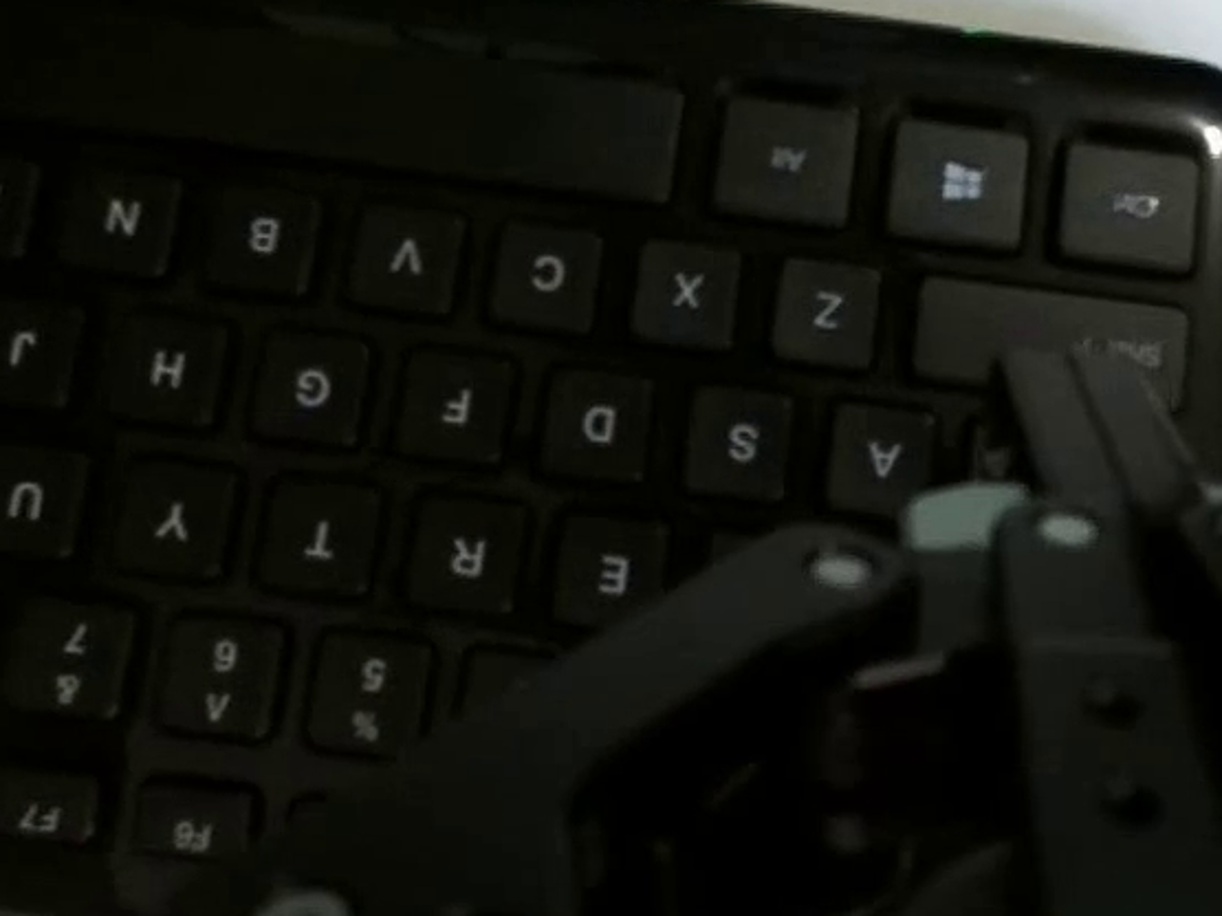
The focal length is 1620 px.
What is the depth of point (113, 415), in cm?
21.0
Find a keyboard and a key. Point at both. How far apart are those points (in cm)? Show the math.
Keyboard: at (89, 329), depth ~ 21.4 cm
Key: at (225, 655), depth ~ 20.6 cm
Difference in the image plane ~ 4.6 cm
Depth difference = 21.4 - 20.6 = 0.8 cm
Straight-line distance = sqrt(difference in the image plane**2 + depth difference**2) = sqrt(4.6**2 + 0.8**2) = 4.7 cm
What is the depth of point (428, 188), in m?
0.220
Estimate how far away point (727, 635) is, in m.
0.112
